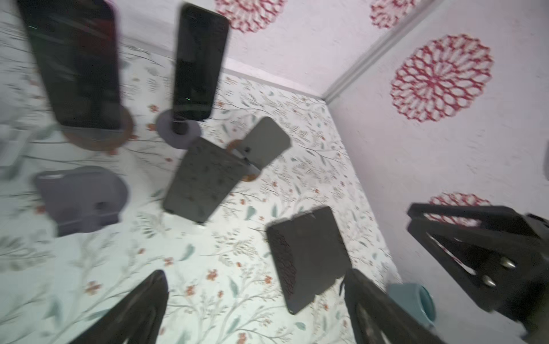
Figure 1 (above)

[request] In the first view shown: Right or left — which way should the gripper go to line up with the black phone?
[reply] Left
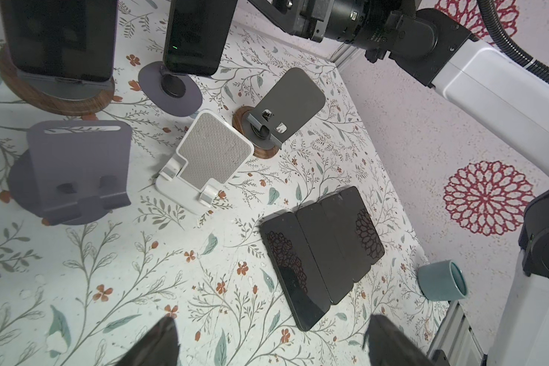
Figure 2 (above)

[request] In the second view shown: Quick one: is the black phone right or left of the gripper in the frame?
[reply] Left
